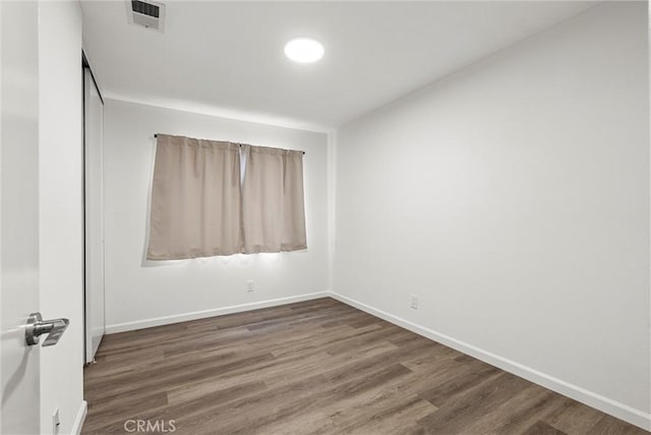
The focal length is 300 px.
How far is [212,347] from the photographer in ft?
9.46

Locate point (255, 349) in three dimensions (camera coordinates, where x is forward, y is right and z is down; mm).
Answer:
(2842, -655, 1244)

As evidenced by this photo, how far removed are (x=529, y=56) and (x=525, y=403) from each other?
8.09 ft

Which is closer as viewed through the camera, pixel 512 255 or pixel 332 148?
pixel 512 255

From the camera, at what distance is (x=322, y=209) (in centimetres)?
469

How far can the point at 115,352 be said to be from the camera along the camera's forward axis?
277cm

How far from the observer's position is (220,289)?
386 cm

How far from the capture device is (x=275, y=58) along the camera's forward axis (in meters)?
2.53

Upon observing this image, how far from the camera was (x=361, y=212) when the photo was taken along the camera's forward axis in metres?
4.08

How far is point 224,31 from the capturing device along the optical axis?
2.16 m

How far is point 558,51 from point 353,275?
3148 mm

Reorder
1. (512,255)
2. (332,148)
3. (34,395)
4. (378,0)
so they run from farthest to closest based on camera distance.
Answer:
(332,148)
(512,255)
(378,0)
(34,395)

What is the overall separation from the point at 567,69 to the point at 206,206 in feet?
12.0

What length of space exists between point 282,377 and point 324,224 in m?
2.64

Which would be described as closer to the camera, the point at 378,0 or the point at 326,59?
the point at 378,0

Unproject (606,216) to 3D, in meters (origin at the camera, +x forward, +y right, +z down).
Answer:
(1.90, 1.77, -0.01)

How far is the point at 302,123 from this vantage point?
4.29 meters

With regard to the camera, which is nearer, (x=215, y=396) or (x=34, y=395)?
(x=34, y=395)

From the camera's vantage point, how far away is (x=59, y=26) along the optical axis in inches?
58.9

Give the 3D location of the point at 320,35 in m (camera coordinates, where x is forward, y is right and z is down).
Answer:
(2.23, -0.03, -1.34)

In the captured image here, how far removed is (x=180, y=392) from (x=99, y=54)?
8.88ft

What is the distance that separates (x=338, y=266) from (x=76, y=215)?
10.9ft

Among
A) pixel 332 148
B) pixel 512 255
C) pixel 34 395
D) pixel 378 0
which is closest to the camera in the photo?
pixel 34 395
